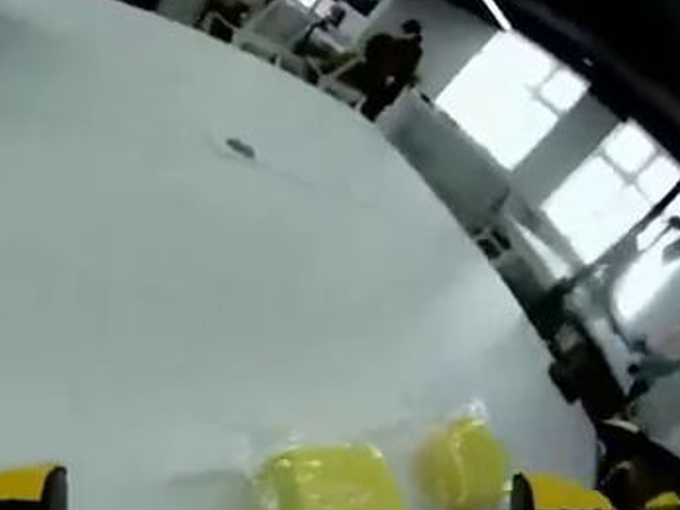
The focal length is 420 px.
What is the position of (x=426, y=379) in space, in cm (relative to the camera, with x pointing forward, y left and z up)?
(39.2, -8.7, -12.1)

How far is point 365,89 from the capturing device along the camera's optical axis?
292.1 centimetres

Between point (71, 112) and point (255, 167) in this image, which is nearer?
point (71, 112)

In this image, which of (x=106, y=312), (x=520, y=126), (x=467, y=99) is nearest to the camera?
(x=106, y=312)

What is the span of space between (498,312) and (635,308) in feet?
12.620

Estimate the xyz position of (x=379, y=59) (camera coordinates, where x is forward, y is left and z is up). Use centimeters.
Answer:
(276.8, -31.4, 141.0)

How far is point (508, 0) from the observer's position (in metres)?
3.759

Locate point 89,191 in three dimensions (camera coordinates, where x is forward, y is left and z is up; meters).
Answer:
(0.265, 0.184, 0.050)

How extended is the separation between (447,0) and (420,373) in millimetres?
6297

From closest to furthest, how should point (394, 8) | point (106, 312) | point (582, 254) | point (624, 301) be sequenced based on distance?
point (106, 312)
point (624, 301)
point (582, 254)
point (394, 8)

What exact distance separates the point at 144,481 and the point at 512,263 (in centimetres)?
224.5

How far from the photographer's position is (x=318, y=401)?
0.906ft

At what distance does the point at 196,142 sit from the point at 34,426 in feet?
1.173

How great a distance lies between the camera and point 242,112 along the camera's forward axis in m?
0.589

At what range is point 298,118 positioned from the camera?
29.70 inches

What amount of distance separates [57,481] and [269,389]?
0.181 m

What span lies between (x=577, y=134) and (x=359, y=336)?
4838 millimetres

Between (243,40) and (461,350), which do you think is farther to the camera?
(243,40)

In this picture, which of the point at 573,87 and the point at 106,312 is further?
the point at 573,87

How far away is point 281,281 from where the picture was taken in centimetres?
34.9

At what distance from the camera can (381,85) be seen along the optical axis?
286.0cm

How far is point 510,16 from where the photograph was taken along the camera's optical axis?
4.368 meters

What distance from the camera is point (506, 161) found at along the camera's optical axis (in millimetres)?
4576
